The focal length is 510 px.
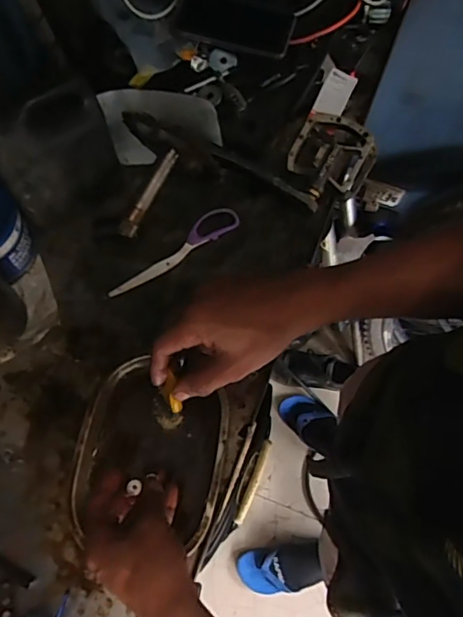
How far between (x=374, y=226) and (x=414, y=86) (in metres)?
0.44

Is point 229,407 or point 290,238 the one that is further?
point 290,238

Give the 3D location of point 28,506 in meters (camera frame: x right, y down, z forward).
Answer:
(-0.218, 0.212, 0.554)

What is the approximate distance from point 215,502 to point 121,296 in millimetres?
265

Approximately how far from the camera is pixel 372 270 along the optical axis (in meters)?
0.42

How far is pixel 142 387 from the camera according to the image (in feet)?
1.89

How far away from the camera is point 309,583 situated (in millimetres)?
1274

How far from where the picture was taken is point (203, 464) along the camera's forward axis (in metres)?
0.58

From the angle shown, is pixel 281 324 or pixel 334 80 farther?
pixel 334 80

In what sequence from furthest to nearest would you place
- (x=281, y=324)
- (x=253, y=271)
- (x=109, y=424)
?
(x=253, y=271), (x=109, y=424), (x=281, y=324)

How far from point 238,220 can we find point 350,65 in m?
0.30

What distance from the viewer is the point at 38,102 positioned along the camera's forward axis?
1.640 feet

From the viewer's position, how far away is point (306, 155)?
0.68 m

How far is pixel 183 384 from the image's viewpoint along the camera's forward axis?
1.444 feet

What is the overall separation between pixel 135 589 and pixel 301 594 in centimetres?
101.8

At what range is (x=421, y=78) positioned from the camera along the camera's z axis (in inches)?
35.79

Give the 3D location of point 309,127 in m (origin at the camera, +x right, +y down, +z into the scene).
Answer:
(0.103, -0.236, 0.652)

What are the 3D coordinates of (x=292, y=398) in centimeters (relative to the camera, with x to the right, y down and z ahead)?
(17.0, 24.5, 140.8)

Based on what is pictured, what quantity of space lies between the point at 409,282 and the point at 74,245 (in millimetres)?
420

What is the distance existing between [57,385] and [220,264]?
0.24 metres

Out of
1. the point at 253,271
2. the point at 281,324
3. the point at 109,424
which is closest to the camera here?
the point at 281,324

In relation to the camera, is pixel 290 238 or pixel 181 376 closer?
pixel 181 376

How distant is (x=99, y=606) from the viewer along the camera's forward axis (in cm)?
52.3
